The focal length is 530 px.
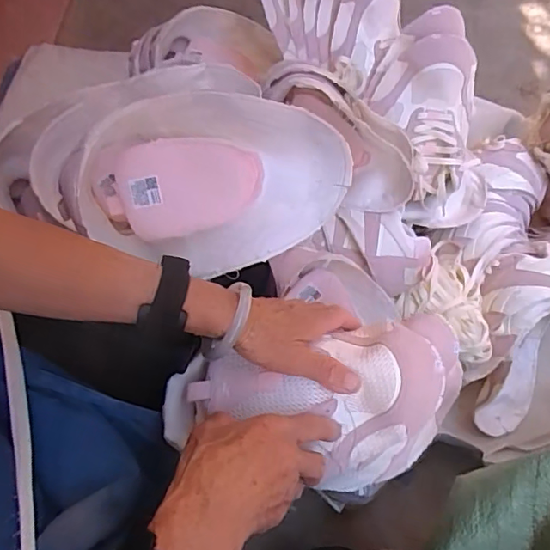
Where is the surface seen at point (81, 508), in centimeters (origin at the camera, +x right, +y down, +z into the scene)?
(-13.7, 16.5, 37.1)

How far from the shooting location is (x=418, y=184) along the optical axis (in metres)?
0.71

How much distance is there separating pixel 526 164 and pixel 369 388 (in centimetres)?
56.3

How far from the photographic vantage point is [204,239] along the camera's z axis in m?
0.47

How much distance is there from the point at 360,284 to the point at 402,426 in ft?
0.80

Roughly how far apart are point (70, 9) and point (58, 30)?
8.4 centimetres

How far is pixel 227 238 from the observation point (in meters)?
0.46

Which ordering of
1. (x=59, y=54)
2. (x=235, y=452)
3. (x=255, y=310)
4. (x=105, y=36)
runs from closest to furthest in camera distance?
(x=235, y=452), (x=255, y=310), (x=59, y=54), (x=105, y=36)

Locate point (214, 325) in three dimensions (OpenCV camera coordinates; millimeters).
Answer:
(-46, 38, 399)

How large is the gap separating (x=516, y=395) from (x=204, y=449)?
0.61 metres

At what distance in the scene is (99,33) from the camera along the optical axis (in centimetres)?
138.9

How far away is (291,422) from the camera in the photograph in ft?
1.28

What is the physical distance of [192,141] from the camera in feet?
1.46

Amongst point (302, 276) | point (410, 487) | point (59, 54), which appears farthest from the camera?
point (59, 54)

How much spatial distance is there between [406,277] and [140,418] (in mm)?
380

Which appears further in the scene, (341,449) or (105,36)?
(105,36)

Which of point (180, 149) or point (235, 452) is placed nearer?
point (235, 452)

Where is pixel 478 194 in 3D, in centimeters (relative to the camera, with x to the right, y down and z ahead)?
(30.5, -12.0, 78.8)

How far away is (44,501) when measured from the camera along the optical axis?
1.266 feet

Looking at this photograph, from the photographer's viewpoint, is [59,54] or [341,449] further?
[59,54]

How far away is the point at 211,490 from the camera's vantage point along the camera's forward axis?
1.038 ft

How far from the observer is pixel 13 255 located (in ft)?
1.15

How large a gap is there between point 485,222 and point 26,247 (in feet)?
2.12
